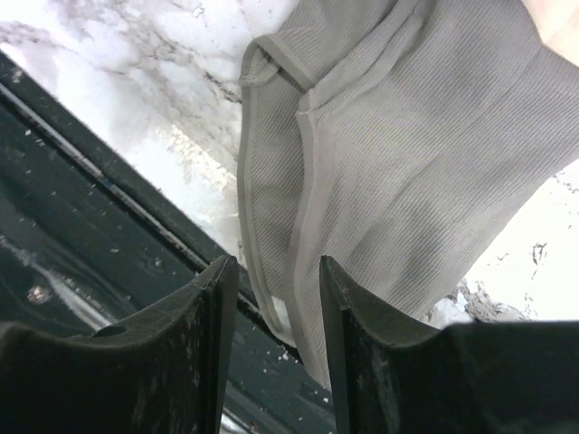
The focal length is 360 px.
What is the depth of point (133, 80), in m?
0.19
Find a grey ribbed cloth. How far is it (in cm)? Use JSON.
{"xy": [435, 124], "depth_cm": 18.0}
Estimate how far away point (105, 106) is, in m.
0.19
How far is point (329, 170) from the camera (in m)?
0.18
